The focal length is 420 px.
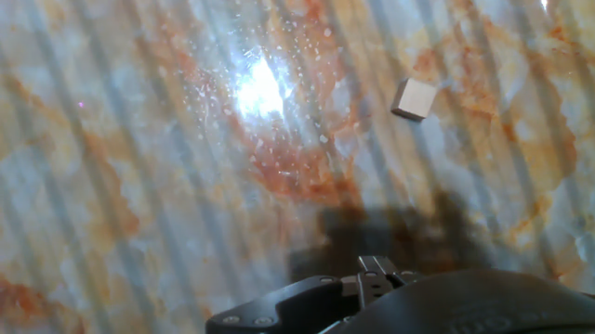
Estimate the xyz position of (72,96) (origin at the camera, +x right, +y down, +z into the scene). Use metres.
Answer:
(-0.224, -0.071, 0.411)

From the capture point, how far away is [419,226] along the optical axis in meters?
0.435

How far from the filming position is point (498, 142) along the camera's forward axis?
432 millimetres

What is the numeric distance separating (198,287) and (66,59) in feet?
0.846

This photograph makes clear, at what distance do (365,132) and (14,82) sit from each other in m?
0.347

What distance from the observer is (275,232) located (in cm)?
42.8

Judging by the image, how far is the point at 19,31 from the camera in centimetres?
40.4

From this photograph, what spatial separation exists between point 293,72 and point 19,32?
0.874 feet

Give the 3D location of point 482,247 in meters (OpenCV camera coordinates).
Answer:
(0.186, 0.082, 0.439)

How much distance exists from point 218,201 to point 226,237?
3.7cm

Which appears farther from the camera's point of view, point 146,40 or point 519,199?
point 519,199

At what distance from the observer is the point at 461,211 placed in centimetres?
43.6

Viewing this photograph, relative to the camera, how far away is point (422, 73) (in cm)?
42.4

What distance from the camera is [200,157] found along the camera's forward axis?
420 mm

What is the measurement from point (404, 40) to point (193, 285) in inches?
12.84

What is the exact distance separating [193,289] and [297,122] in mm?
199

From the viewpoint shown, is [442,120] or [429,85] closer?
[429,85]

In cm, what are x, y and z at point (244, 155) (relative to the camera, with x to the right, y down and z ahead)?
(-6.0, -1.4, 42.2)

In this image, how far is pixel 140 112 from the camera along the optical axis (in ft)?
1.362

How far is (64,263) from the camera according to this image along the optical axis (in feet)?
1.381

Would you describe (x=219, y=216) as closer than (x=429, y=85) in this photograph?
No
